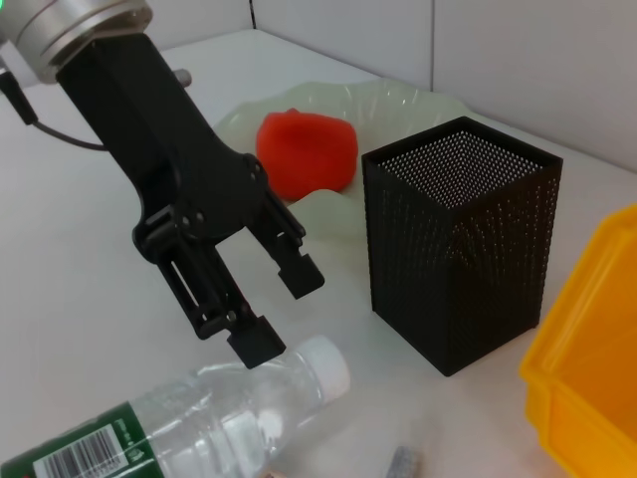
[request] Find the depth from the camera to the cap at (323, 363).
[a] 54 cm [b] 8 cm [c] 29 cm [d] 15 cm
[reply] c
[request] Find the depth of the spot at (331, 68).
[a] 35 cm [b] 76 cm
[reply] b
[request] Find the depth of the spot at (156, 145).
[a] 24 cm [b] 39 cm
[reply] a
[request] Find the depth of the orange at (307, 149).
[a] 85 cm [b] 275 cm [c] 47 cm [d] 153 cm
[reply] c
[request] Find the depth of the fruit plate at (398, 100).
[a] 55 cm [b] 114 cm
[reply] a
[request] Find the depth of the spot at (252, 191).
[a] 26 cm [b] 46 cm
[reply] a
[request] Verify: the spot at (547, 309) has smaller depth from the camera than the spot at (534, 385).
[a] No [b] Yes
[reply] a
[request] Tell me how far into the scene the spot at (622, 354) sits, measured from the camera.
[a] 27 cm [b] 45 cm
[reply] a
